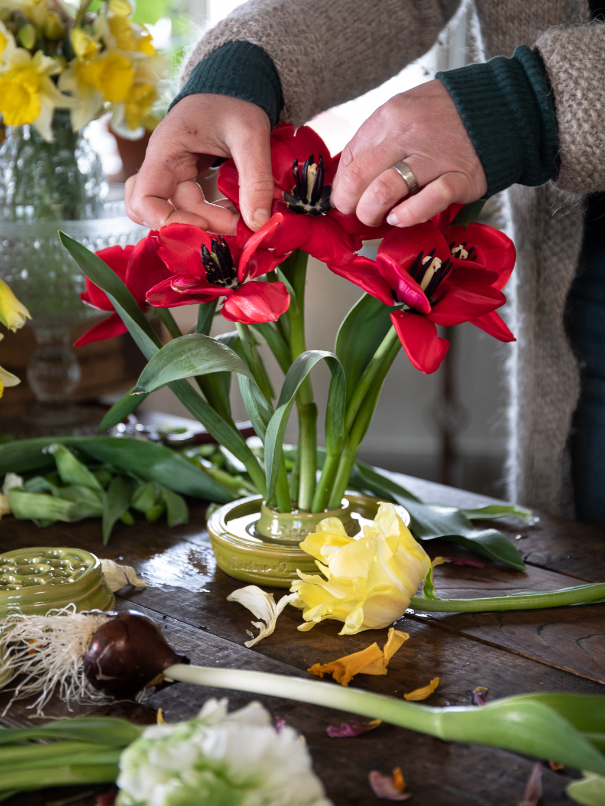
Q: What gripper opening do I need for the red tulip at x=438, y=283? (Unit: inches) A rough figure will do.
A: Around 4 in across.
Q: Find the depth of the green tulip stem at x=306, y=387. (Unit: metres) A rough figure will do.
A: Its depth is about 0.83 m.
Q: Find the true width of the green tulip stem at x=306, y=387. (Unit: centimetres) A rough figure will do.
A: Around 1 cm across.
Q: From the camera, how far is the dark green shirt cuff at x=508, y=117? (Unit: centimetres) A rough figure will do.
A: Somewhere near 78 cm.
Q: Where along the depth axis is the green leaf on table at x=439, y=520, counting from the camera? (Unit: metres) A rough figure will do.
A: Depth: 0.90 m.
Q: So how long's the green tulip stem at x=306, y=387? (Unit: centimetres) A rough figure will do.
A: 19 cm, roughly.
